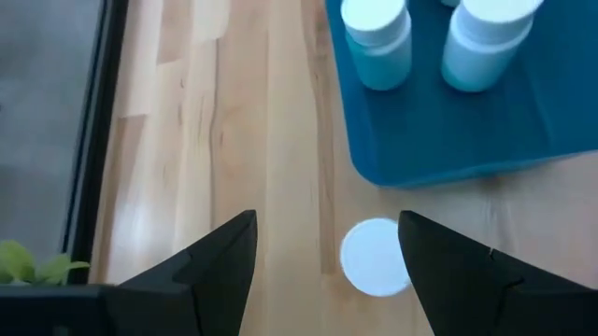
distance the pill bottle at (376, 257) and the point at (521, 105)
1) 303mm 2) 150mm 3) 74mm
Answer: 2
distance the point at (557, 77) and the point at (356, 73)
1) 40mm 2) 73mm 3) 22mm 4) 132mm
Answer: 4
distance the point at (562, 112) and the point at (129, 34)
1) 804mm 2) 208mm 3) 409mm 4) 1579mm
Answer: 3
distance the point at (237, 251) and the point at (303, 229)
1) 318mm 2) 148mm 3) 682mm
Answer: 2
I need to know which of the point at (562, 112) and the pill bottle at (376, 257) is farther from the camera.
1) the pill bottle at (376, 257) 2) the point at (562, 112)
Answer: 2
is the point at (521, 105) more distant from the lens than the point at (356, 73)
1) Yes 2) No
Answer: 2
